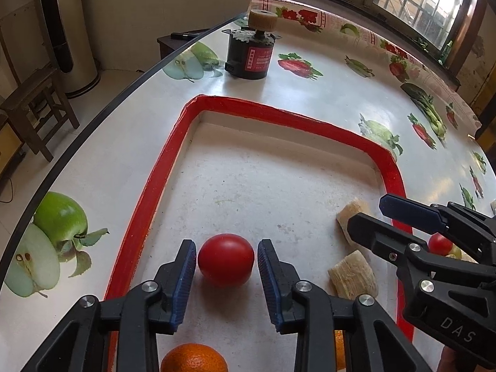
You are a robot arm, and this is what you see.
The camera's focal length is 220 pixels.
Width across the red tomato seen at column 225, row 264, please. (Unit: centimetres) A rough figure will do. 3 cm
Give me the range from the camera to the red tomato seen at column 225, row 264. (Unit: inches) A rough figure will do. 4 in
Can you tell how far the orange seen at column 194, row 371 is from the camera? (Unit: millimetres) 74 mm
